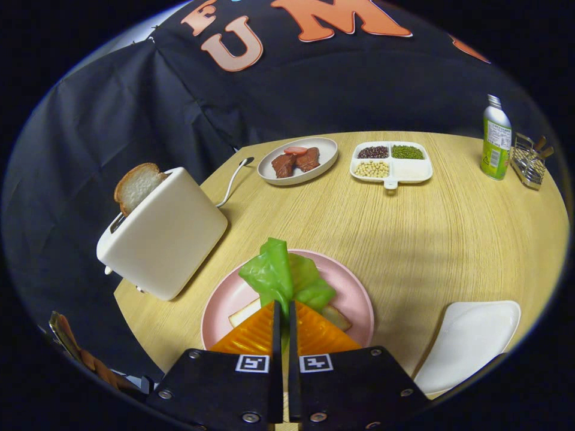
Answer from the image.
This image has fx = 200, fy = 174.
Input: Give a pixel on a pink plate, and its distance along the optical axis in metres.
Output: [358, 293], 0.17 m
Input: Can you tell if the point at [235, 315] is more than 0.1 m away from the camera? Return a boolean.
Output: true
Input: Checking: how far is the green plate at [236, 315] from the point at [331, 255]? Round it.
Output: can't see any green plate
